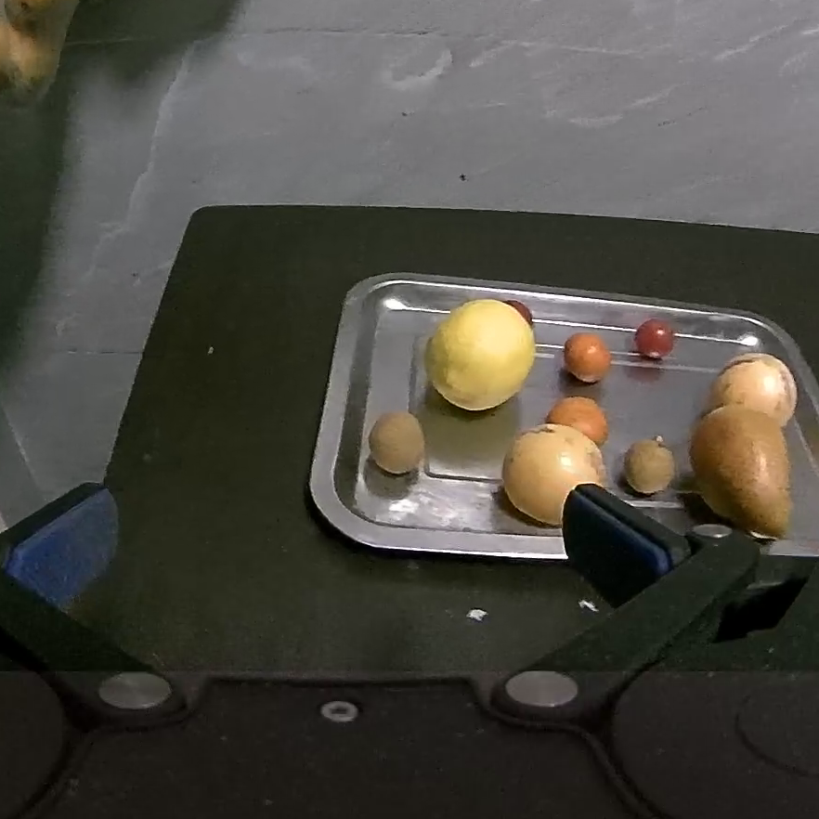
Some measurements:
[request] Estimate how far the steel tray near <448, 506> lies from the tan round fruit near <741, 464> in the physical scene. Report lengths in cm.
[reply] Roughly 13.9 centimetres in a straight line.
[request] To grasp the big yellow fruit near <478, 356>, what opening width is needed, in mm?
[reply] 57 millimetres wide.
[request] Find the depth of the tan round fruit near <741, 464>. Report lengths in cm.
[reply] Maybe 27.7 centimetres.
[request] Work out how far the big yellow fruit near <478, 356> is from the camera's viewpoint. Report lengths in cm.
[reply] 33.0 centimetres from the camera.
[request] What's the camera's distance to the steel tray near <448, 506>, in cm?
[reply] 31.2 centimetres.
